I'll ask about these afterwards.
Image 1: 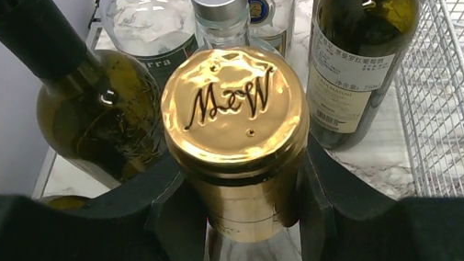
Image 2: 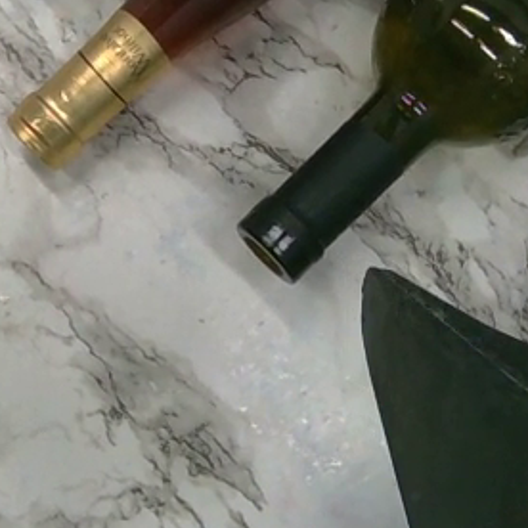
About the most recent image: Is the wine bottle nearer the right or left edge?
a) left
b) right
b
